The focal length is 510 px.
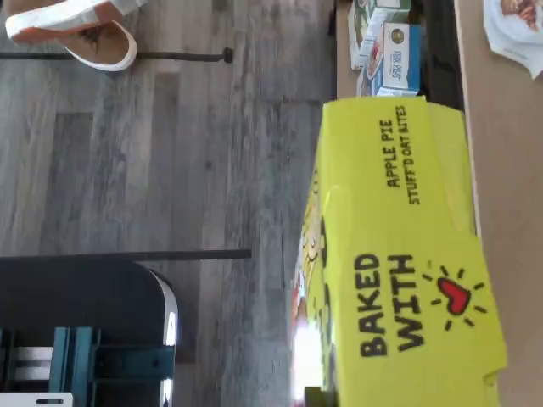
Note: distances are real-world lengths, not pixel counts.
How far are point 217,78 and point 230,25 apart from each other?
0.15m

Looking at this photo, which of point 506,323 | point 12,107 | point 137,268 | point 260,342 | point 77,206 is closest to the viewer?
point 506,323

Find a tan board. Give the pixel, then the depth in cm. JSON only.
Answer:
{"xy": [508, 212], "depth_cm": 31.9}

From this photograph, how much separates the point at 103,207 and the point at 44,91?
0.32 metres

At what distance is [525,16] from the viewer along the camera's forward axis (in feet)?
1.04

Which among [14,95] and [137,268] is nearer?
[137,268]

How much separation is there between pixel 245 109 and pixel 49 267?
0.60 meters

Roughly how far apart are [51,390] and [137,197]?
56.0 cm

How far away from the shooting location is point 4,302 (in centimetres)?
67.2

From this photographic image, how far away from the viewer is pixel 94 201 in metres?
1.08

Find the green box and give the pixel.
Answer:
(400, 255)

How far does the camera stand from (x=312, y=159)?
1.12 meters

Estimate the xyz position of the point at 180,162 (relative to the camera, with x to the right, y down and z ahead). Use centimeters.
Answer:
(-21.5, -11.0, 111.5)

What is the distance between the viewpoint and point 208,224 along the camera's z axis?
1.07m

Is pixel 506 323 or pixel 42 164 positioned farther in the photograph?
pixel 42 164

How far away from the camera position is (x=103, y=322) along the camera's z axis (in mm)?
663

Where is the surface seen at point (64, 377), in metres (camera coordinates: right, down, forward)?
(-0.244, 0.188, 0.588)

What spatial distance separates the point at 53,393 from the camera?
58.7 cm

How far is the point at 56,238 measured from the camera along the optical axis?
106.0cm
